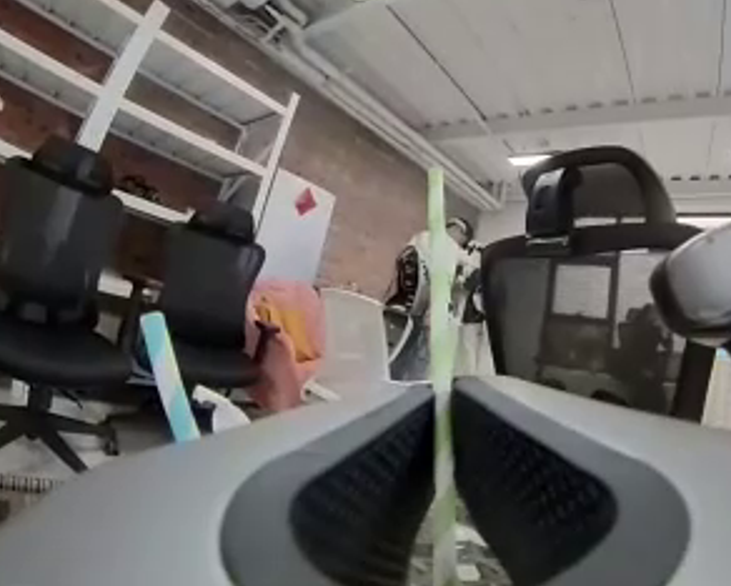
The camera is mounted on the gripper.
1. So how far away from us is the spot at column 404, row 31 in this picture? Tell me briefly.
The depth is 7.3 feet.
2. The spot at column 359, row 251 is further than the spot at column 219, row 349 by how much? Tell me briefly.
by 5.6 feet
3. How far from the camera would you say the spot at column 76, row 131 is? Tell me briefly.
The spot at column 76, row 131 sits about 5.5 feet away.
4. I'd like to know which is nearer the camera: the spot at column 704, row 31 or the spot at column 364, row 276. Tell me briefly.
It looks like the spot at column 704, row 31 is nearer.
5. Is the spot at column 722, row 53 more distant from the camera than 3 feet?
Yep
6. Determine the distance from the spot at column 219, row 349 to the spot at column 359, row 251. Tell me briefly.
I'd say 6.3 feet.
